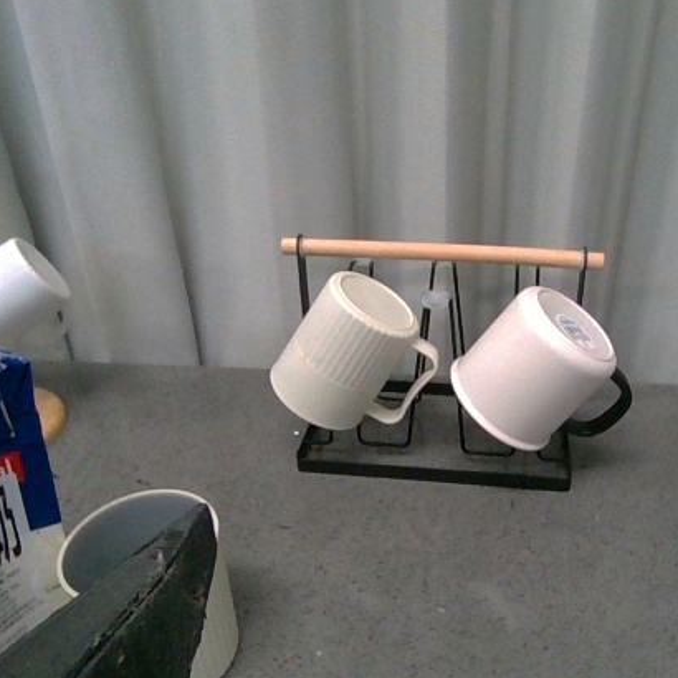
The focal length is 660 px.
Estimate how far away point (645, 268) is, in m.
0.650
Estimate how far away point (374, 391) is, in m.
0.501
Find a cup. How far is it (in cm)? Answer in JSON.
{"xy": [358, 331], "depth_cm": 45.8}
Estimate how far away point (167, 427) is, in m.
0.607
